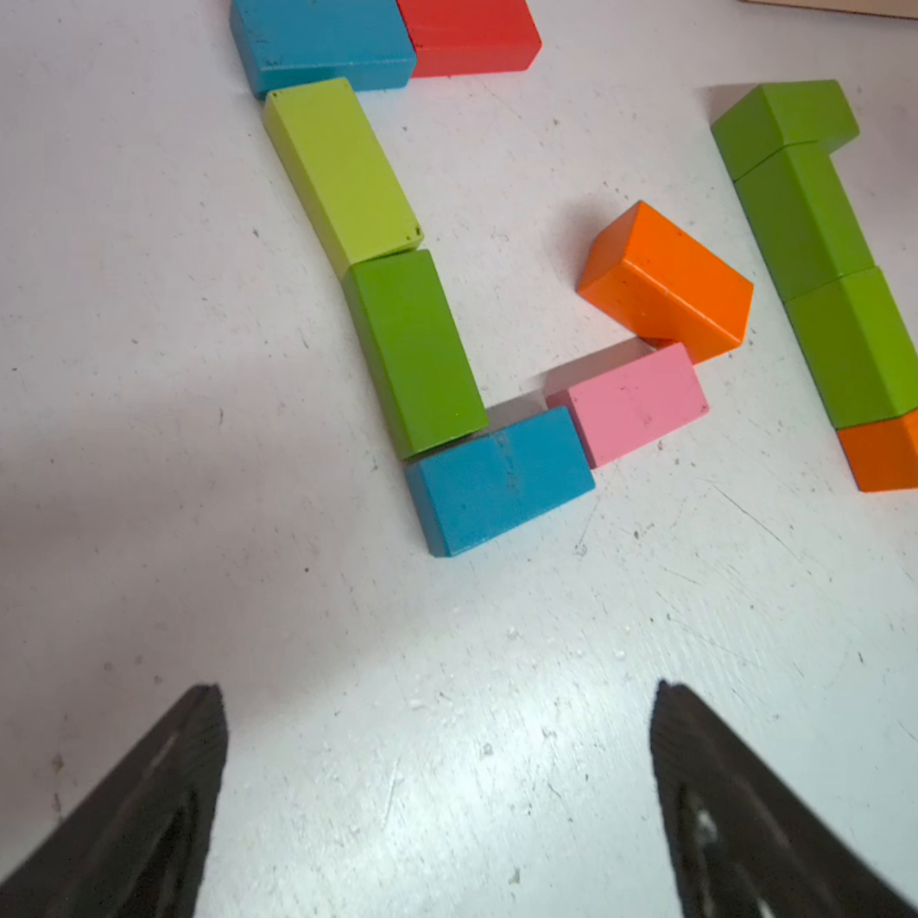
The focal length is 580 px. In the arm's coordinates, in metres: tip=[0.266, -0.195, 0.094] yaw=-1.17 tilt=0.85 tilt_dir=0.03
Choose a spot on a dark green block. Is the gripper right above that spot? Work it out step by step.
Dark green block: pixel (393, 286)
Going straight down, the gripper lands at: (325, 663)
Error right in the picture ≈ 0.013 m
Error up in the picture ≈ 0.107 m
Picture right, in the arm's axes = (cos(yaw), sin(yaw)) = (cos(-1.17), sin(-1.17)) = (0.390, -0.921)
Picture up, in the arm's axes = (-sin(yaw), cos(yaw)) = (0.921, 0.390)
Move = error right · picture right + error up · picture up = 0.013 · (0.390, -0.921) + 0.107 · (0.921, 0.390) = (0.104, 0.030) m
Target = tip + move = (0.266, -0.195) + (0.104, 0.030) = (0.370, -0.165) m
Distance to move = √(0.104² + 0.030²) = 0.108 m
Lined up (within 0.02 m)? 0.108 ≥ 0.02, so no
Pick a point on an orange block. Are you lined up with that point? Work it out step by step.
Orange block: pixel (652, 279)
Going straight down, the gripper lands at: (325, 663)
Error right in the picture ≈ 0.108 m
Error up in the picture ≈ 0.121 m
Picture right, in the arm's axes = (cos(yaw), sin(yaw)) = (cos(-1.17), sin(-1.17)) = (0.390, -0.921)
Picture up, in the arm's axes = (-sin(yaw), cos(yaw)) = (0.921, 0.390)
Move = error right · picture right + error up · picture up = 0.108 · (0.390, -0.921) + 0.121 · (0.921, 0.390) = (0.154, -0.052) m
Target = tip + move = (0.266, -0.195) + (0.154, -0.052) = (0.420, -0.247) m
Distance to move = √(0.154² + (-0.052)²) = 0.163 m
Lined up (within 0.02 m)? 0.163 ≥ 0.02, so no
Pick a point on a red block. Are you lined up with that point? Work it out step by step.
Red block: pixel (468, 23)
Going straight down, the gripper lands at: (325, 663)
Error right in the picture ≈ 0.040 m
Error up in the picture ≈ 0.217 m
Picture right, in the arm's axes = (cos(yaw), sin(yaw)) = (cos(-1.17), sin(-1.17)) = (0.390, -0.921)
Picture up, in the arm's axes = (-sin(yaw), cos(yaw)) = (0.921, 0.390)
Move = error right · picture right + error up · picture up = 0.040 · (0.390, -0.921) + 0.217 · (0.921, 0.390) = (0.215, 0.048) m
Target = tip + move = (0.266, -0.195) + (0.215, 0.048) = (0.481, -0.147) m
Distance to move = √(0.215² + 0.048²) = 0.220 m
Lined up (within 0.02 m)? 0.220 ≥ 0.02, so no
